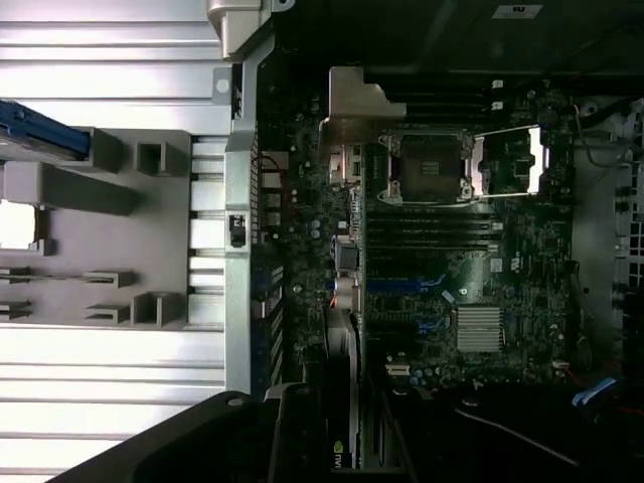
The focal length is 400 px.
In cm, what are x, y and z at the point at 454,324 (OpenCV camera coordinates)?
(13.3, 7.8, 39.5)

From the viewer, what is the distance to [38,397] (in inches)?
16.74

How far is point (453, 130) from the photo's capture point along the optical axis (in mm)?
389

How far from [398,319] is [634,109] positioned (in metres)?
0.320

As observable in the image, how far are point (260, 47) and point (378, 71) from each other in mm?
166

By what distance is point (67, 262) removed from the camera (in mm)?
414

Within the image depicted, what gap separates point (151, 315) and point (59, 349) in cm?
12.4

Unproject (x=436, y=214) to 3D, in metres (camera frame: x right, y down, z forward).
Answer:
(0.114, -0.031, 0.392)

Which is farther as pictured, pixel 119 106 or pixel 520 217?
pixel 119 106

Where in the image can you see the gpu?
(344, 342)

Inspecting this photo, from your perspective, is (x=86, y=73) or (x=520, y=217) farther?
(x=86, y=73)

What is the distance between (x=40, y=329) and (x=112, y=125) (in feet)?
0.767

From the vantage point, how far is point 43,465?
0.427 meters

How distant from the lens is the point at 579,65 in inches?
14.34

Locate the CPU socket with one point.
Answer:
[428, 166]

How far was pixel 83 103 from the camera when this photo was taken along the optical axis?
1.375 ft

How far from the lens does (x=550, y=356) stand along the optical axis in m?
0.392

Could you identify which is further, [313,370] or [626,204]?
[626,204]

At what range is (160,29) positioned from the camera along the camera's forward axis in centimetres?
41.4
